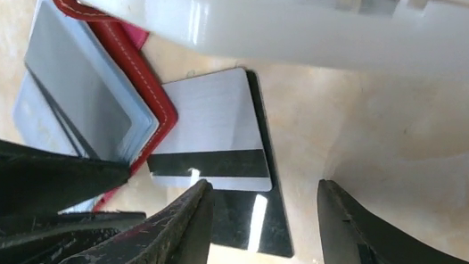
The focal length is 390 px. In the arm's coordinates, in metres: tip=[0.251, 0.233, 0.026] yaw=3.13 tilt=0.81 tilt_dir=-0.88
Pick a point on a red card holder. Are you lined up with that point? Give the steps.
Red card holder: pixel (120, 41)
Spot straight below the gripper: (288, 174)
Offset right in the image ≈ -0.091 m
Offset up in the image ≈ 0.051 m
Image right, in the arm's axes = (cos(yaw), sin(yaw)) = (cos(3.13), sin(3.13)) = (-1.000, 0.012)
Image up, in the arm's axes = (-sin(yaw), cos(yaw)) = (-0.012, -1.000)
Move = offset right * image right + offset up * image up = -0.091 * (-1.000, 0.012) + 0.051 * (-0.012, -1.000) = (0.090, -0.052) m
New position = tip + move = (0.251, 0.233) + (0.090, -0.052) = (0.341, 0.181) m
Length of the move = sqrt(0.090^2 + (-0.052)^2) = 0.104 m
Lined up (within 0.02 m)? 0.104 >= 0.02, so no
